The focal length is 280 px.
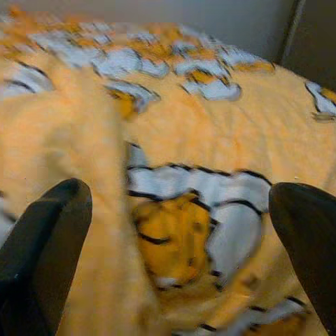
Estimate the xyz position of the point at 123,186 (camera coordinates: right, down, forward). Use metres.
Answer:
(-0.046, 0.019, 0.292)

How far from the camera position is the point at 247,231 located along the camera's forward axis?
1.159ft

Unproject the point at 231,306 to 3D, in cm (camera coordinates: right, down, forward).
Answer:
(8.0, 17.6, 36.7)

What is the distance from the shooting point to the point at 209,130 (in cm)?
41.7

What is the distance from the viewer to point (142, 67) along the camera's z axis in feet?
2.126

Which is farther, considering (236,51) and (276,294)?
(236,51)

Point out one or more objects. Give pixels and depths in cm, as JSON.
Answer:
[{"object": "blanket", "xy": [180, 140], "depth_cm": 39.2}]

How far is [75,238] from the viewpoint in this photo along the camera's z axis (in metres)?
0.087

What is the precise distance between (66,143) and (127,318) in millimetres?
188

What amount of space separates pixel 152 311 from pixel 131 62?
546mm

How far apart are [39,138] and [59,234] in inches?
9.87

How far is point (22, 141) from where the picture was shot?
297 millimetres

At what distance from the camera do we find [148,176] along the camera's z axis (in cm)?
32.0

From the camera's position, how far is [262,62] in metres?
0.763

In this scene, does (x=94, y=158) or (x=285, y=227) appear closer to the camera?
(x=285, y=227)

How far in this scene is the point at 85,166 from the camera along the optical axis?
29.5cm

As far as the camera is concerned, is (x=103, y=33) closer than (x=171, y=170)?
No

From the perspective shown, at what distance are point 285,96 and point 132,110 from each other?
1.016 feet
